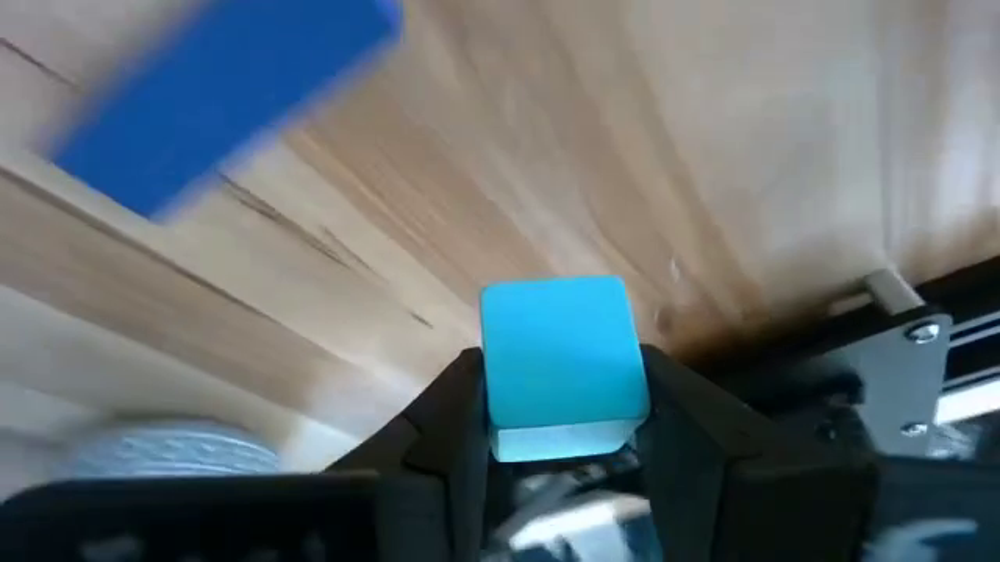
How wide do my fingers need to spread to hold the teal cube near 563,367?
2.9 cm.
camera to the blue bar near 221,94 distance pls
10.6 cm.
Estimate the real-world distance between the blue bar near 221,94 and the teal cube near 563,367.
9.1 cm.
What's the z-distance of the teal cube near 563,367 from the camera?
9.2 cm.
